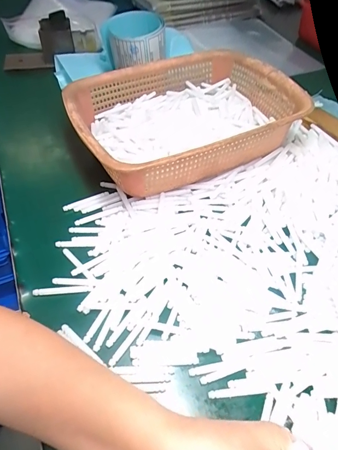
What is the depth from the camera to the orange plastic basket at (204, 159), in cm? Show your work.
Opposite edges: (85, 145), (300, 87)
True size across the line of sight ≈ 30.6 cm
Size in the image = sqrt((300 - 85)^2 + (145 - 87)^2) = 223 px
Focal length ≈ 330 px
Distance from the camera = focal length * true size / size in the image = 330 * 30.6 / 223 = 45.3 cm
